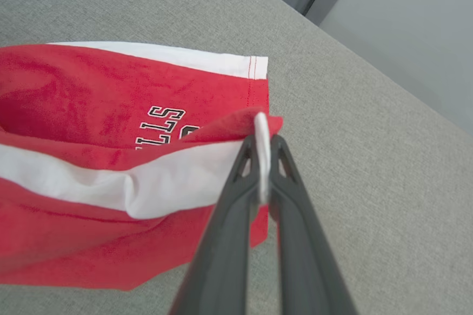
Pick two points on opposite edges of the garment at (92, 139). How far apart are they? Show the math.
Actual span ≈ 18.3 cm
Edge pixels: (86, 287), (96, 42)
Span in the image = √((96 - 86)² + (287 - 42)²) = 245 px
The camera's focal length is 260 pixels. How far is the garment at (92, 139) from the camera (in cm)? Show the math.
Distance from the camera = focal length · actual span / span in the image = 260 · 18.3 / 245 = 19.4 cm
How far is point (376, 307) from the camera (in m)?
0.215
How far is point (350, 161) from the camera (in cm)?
24.7
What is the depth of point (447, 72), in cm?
51.4
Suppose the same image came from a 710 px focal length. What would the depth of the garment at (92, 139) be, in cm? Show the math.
Distance from the camera = focal length · actual span / span in the image = 710 · 18.3 / 245 = 53.0 cm
